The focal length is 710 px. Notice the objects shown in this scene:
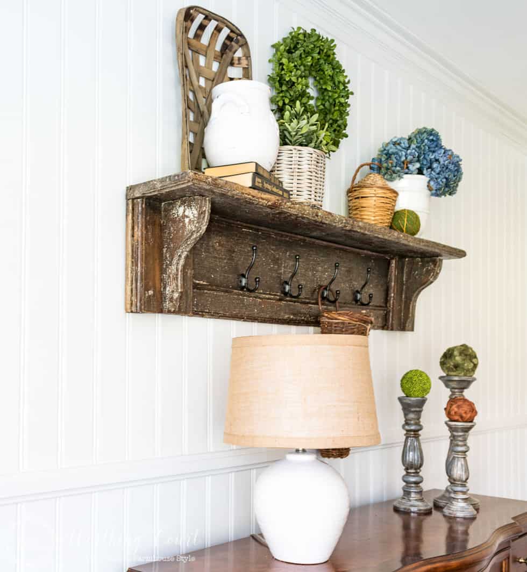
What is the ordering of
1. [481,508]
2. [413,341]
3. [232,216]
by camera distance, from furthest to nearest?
[413,341] → [481,508] → [232,216]

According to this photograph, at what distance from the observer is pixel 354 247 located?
225 cm

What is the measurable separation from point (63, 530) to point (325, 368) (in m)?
0.64

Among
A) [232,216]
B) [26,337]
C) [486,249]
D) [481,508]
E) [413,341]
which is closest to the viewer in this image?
[26,337]

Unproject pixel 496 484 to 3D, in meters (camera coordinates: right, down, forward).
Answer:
(1.03, 0.88, 3.13)

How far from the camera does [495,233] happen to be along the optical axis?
323cm

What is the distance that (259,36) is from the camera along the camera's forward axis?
2.01 m

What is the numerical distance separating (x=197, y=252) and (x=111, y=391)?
1.32ft

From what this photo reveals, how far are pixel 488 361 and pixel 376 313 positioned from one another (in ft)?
3.18

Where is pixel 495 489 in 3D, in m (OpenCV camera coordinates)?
(1.02, 0.90, 3.11)

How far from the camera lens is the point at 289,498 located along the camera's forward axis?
1515mm

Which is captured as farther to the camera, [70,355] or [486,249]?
[486,249]

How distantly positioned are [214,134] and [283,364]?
60 centimetres

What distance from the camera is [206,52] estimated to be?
1.81m

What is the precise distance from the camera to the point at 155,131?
67.4 inches

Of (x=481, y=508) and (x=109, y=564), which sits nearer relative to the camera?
(x=109, y=564)

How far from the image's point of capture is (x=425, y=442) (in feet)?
8.76

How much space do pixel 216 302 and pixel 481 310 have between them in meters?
1.66

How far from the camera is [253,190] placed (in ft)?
5.31

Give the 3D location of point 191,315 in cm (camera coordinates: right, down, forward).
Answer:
(-18, 7, 175)

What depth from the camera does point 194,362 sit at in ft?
5.84

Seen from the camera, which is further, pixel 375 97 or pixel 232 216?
pixel 375 97

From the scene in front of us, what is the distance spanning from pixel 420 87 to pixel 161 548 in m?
1.95
